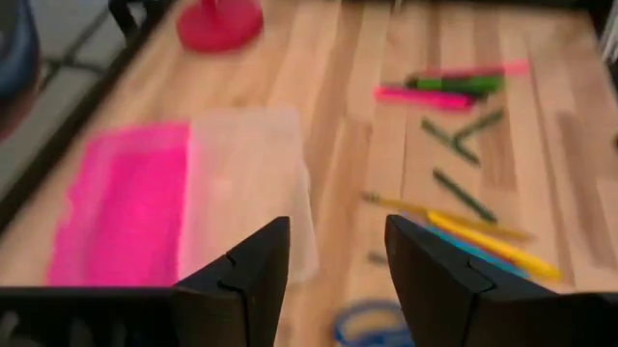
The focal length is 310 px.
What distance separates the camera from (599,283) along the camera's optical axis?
0.308m

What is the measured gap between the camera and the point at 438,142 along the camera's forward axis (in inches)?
15.85

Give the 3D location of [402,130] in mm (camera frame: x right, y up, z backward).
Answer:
(121, 62, -414)

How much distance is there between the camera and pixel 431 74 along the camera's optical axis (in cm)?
46.4

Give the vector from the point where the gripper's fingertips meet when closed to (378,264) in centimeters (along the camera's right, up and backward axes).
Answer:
(6.0, -7.3, -21.7)

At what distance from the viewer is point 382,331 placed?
29.0 centimetres

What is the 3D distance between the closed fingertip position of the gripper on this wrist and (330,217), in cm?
24.9

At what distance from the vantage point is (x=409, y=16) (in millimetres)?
539

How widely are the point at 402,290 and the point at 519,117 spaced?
428 millimetres

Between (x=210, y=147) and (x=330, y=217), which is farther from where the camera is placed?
(x=210, y=147)

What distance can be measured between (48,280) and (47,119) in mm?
264

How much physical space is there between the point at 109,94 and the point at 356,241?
16.85 inches

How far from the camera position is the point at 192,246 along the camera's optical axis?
33.5cm

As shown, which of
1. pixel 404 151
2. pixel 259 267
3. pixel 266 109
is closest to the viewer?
pixel 259 267

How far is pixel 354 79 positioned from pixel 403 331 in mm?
340

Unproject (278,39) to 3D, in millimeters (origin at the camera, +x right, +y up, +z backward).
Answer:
(-54, 232, -522)

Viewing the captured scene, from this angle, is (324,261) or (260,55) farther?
(260,55)

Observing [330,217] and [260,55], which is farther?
[260,55]

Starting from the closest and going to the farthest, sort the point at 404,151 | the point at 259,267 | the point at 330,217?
the point at 259,267
the point at 330,217
the point at 404,151

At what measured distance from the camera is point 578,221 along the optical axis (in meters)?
0.341

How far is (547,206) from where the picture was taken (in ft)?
1.152

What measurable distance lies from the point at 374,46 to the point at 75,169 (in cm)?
46.5

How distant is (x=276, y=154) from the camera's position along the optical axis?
40.2 cm

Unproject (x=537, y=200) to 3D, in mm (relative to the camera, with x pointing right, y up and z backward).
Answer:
(260, -28, -355)

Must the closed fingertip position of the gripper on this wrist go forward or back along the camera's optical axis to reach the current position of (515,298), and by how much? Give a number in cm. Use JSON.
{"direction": "back", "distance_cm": 5.6}

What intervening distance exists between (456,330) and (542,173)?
39.7 cm

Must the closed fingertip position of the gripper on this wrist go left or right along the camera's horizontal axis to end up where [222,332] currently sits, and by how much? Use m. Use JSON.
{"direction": "left", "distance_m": 0.024}
